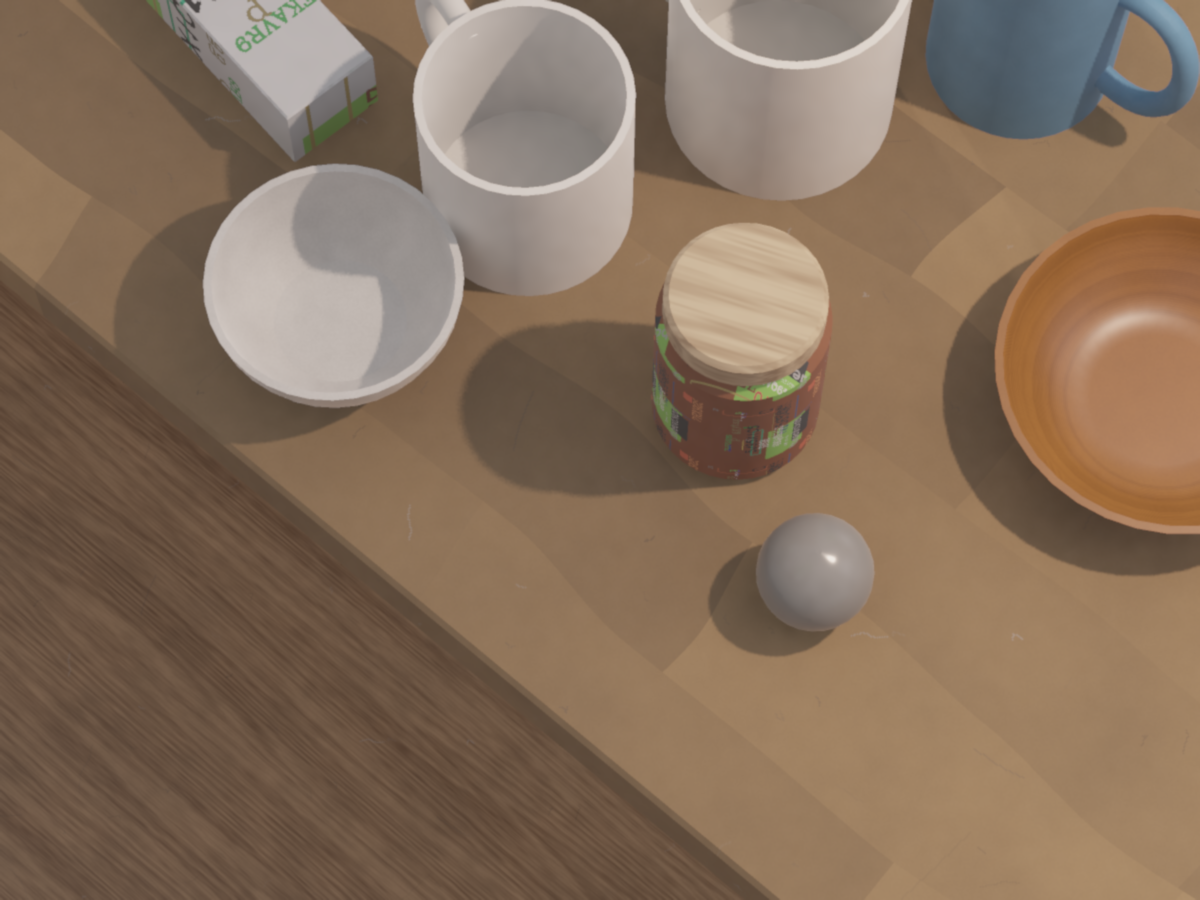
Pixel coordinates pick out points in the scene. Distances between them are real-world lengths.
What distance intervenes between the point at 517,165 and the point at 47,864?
34.63 inches

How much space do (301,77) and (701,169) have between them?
0.519 feet

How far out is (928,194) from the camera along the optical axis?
1.315 metres

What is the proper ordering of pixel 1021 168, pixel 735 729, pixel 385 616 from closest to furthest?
pixel 735 729 < pixel 1021 168 < pixel 385 616

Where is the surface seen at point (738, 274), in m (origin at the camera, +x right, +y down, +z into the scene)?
(0.048, -0.061, 1.190)

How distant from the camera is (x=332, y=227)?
50.93 inches

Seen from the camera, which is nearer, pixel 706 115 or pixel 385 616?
pixel 706 115

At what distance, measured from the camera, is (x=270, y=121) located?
1.309 meters

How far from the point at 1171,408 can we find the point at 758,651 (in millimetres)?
183

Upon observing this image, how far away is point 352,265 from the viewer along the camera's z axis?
1.298 metres

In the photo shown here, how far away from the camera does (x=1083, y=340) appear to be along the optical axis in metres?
1.286

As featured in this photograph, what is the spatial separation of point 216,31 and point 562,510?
22.8 cm

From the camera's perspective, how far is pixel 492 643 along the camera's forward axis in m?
1.246

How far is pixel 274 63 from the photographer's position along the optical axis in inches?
50.96

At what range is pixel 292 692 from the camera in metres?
2.099

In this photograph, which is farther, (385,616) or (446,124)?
(385,616)

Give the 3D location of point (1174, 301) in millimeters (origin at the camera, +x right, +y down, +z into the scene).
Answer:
(218, -56, 1290)
